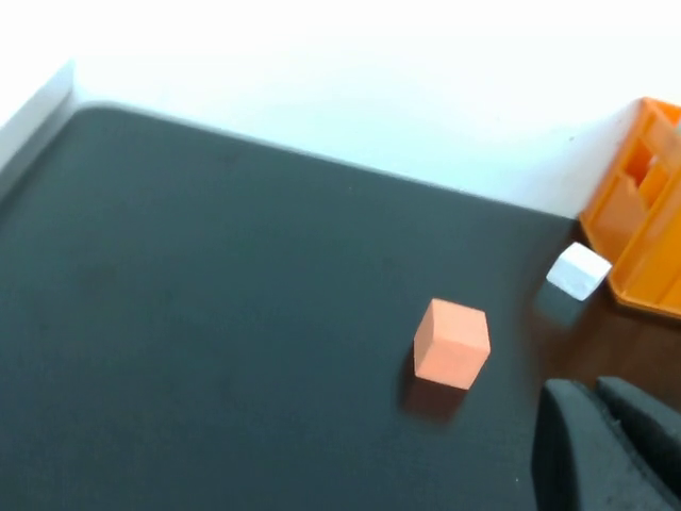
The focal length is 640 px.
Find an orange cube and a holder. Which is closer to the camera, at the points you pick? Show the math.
Orange cube: pixel (451, 343), depth ~ 38.9 cm
Holder: pixel (649, 212), depth ~ 52.2 cm
Compare the depths: 38.9 < 52.2
Closer to the camera: orange cube
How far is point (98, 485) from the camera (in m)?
0.30
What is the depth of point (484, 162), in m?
0.63
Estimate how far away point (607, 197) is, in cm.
60.6
